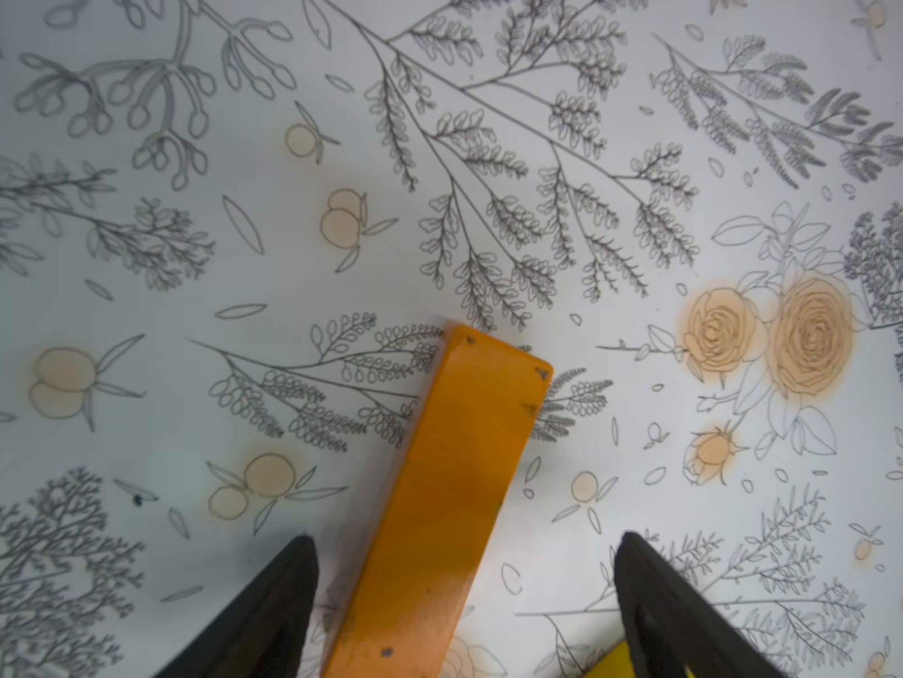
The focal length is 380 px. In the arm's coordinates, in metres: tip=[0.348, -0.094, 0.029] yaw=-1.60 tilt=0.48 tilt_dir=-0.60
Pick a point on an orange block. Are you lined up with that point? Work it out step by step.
Orange block: at (459, 470)
Going straight down, the gripper lands at: (460, 551)
Offset right in the image ~ 0.000 m
Offset up in the image ~ 0.020 m
Image right, in the arm's axes = (cos(yaw), sin(yaw)) = (cos(-1.60), sin(-1.60)) = (-0.029, -1.000)
Image up, in the arm's axes = (-sin(yaw), cos(yaw)) = (1.000, -0.029)
Move = offset right * image right + offset up * image up = 0.000 * (-0.029, -1.000) + 0.020 * (1.000, -0.029) = (0.020, -0.001) m
Goal = tip + move = (0.348, -0.094) + (0.020, -0.001) = (0.368, -0.095) m
Length of the move = sqrt(0.020**2 + (-0.001)**2) = 0.02002 m
Lined up (within 0.02 m)? 0.02002 >= 0.02, so no
